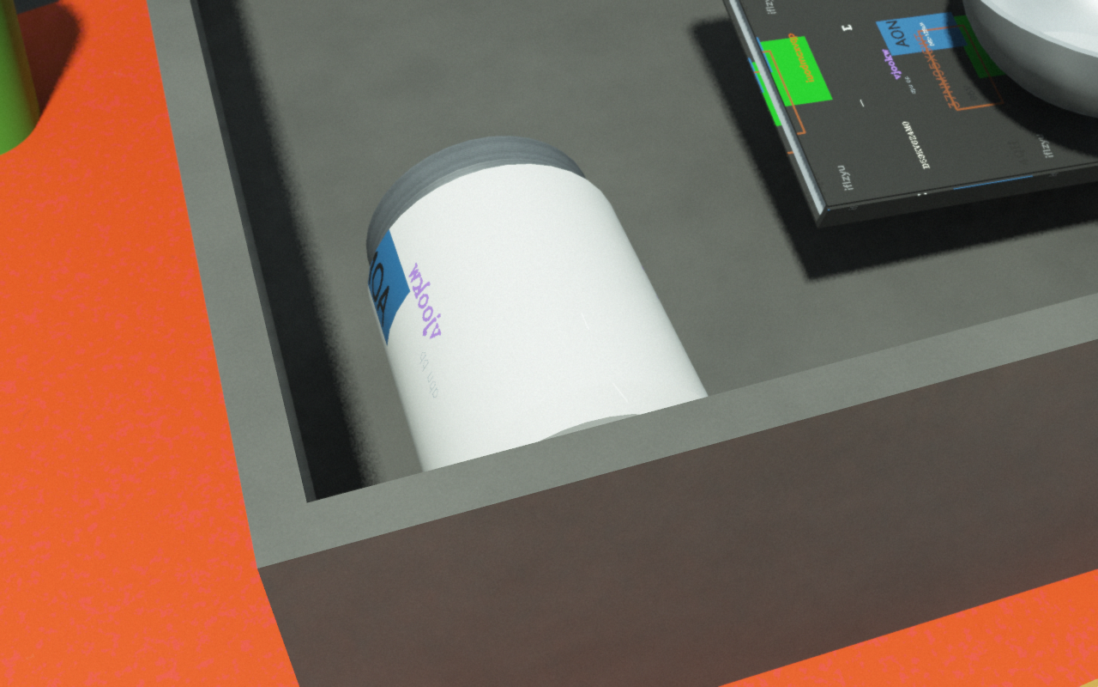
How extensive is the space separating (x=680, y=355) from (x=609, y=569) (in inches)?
3.12

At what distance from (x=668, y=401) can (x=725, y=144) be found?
0.20 m

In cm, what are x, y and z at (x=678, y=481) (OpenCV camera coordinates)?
(2.8, 3.0, 28.5)

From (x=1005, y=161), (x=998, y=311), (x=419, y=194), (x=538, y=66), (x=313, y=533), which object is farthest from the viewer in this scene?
(x=538, y=66)

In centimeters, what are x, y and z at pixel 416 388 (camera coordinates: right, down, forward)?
(-3.7, 1.3, 36.5)

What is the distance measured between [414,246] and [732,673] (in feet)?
0.50

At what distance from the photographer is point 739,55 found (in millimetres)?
556

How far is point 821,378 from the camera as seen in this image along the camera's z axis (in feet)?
0.95

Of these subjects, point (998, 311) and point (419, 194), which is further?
point (998, 311)

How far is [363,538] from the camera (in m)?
0.26

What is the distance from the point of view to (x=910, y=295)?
464mm

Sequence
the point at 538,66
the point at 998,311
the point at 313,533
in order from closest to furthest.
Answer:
the point at 313,533
the point at 998,311
the point at 538,66

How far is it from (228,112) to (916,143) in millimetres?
277

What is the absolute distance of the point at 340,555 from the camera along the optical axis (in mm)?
266

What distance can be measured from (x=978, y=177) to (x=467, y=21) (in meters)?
0.25

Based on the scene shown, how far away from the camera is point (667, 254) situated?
1.573 ft

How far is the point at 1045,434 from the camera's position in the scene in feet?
1.05

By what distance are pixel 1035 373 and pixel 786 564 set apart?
77 millimetres

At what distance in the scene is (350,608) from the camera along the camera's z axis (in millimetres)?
281

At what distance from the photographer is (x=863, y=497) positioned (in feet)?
1.04

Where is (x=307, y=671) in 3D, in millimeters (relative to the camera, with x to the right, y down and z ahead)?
(-54, 74, 295)

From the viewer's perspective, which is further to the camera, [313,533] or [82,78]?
[82,78]
